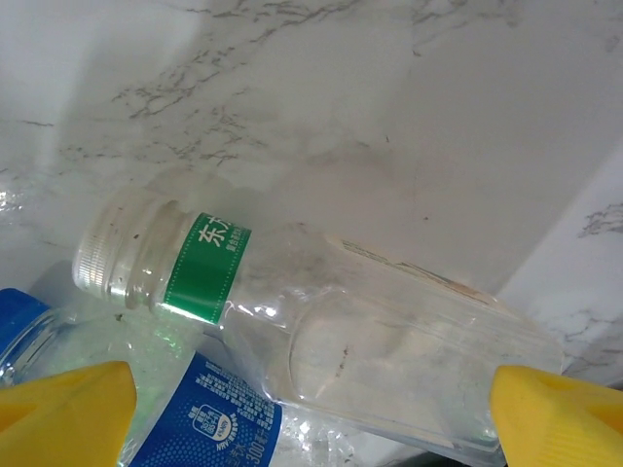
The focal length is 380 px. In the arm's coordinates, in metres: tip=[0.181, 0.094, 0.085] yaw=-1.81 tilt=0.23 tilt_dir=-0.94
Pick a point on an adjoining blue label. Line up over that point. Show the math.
Adjoining blue label: pixel (200, 423)
Going straight down, the gripper lands at: (300, 329)
Error right in the picture ≈ -0.034 m
Error up in the picture ≈ -0.035 m
Picture right, in the arm's axes = (cos(yaw), sin(yaw)) = (cos(-1.81), sin(-1.81)) = (-0.237, -0.972)
Picture up, in the arm's axes = (-sin(yaw), cos(yaw)) = (0.972, -0.237)
Move = error right · picture right + error up · picture up = -0.034 · (-0.237, -0.972) + (-0.035) · (0.972, -0.237) = (-0.026, 0.041) m
Target = tip + move = (0.181, 0.094) + (-0.026, 0.041) = (0.155, 0.135) m
Length of the move = √((-0.026)² + 0.041²) = 0.049 m
Lined up to begin with (within 0.02 m)? 0.049 ≥ 0.02, so no
